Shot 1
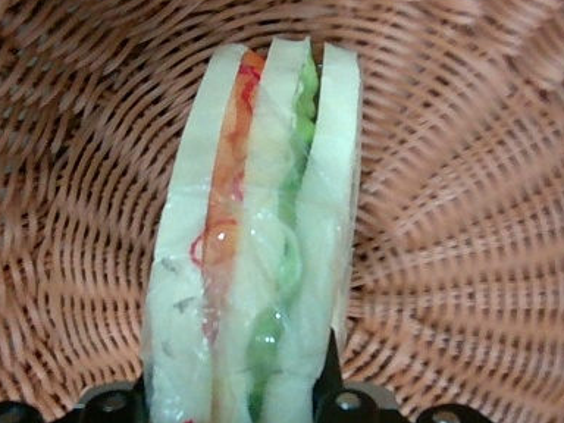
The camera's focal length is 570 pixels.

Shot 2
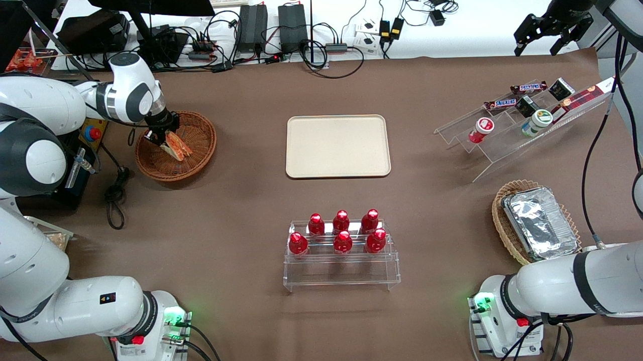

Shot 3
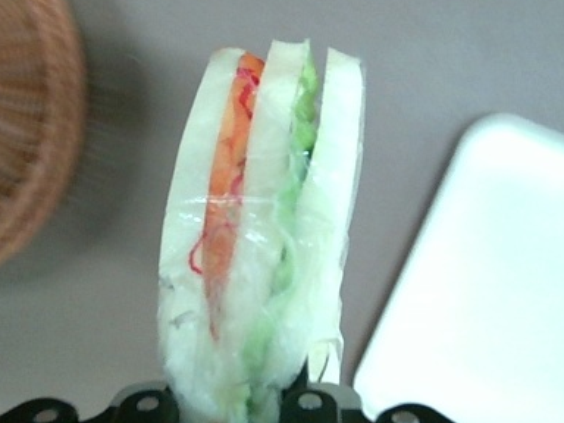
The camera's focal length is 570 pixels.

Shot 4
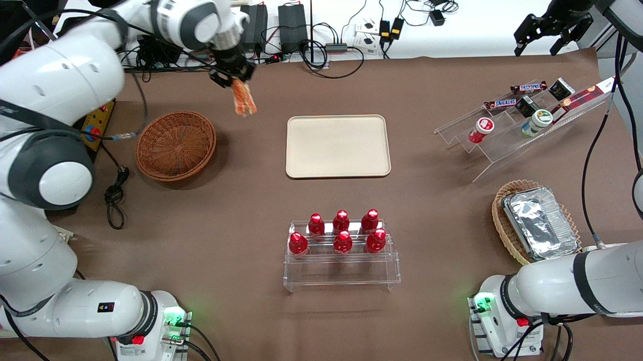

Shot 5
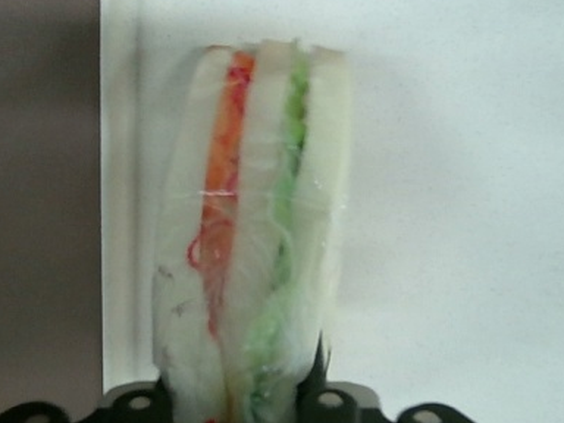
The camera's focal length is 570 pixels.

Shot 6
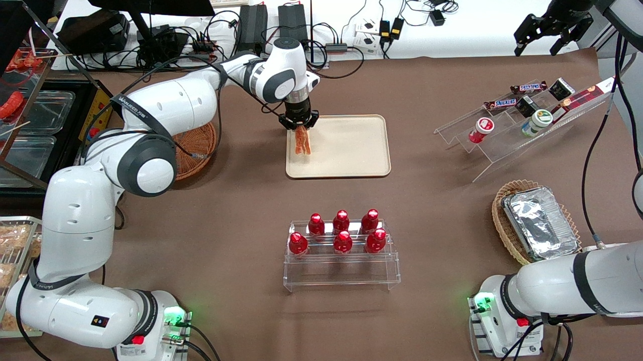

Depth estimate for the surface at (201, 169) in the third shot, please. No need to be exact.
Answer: ~14 centimeters
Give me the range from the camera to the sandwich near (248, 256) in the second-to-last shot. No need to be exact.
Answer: ~13 centimeters
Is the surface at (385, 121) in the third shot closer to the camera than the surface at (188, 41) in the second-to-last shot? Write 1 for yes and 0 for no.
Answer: 0
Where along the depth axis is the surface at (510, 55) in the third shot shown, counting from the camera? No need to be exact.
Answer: ~40 centimeters
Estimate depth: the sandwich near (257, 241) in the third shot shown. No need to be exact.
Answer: ~13 centimeters
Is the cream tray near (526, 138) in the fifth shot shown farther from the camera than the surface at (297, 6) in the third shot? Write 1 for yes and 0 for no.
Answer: 0
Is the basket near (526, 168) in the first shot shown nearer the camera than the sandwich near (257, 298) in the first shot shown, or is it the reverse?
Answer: The sandwich
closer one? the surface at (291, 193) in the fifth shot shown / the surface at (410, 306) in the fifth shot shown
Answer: The surface at (291, 193) in the fifth shot shown
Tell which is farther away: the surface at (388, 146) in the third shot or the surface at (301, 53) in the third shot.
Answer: The surface at (388, 146) in the third shot
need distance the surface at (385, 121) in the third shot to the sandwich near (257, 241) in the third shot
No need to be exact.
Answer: ~31 centimeters
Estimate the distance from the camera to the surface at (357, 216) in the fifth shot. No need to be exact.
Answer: ~23 centimeters
